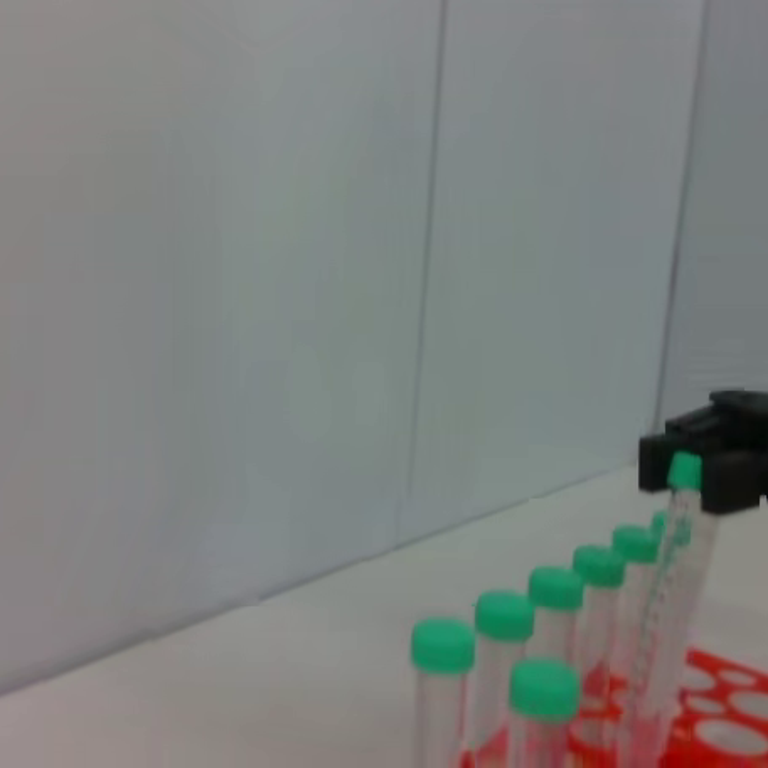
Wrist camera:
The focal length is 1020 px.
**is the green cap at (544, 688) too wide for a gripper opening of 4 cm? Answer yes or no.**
no

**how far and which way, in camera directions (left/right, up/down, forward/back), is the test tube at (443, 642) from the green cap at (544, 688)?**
2.8 cm left, 0.7 cm up, 2.4 cm forward

